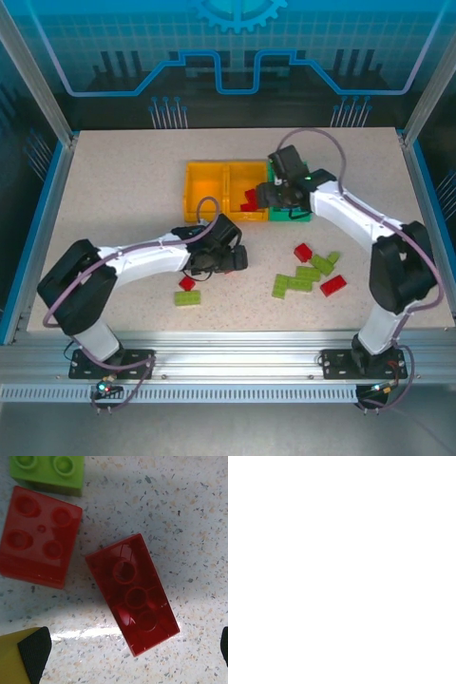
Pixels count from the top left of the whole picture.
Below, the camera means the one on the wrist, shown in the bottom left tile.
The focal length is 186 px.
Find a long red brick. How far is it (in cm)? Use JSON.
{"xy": [132, 599], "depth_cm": 10.4}
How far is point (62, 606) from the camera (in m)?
0.115
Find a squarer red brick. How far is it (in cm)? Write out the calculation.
Pixel: (39, 543)
Edge pixels: (27, 581), (49, 497)
Size in pixels = sqrt((49 - 27)^2 + (581 - 497)^2) = 87 px
Actual size: about 4.4 cm
Distance from the camera = focal length * actual size / size in pixels = 186 * 4.4 / 87 = 9.4 cm
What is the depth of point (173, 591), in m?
0.132
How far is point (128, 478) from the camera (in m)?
0.113
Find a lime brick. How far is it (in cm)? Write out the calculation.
Pixel: (48, 470)
Edge pixels: (11, 476), (83, 476)
Size in pixels = 83 - 11 = 72 px
Actual size: about 3.2 cm
Distance from the camera = focal length * actual size / size in pixels = 186 * 3.2 / 72 = 8.3 cm
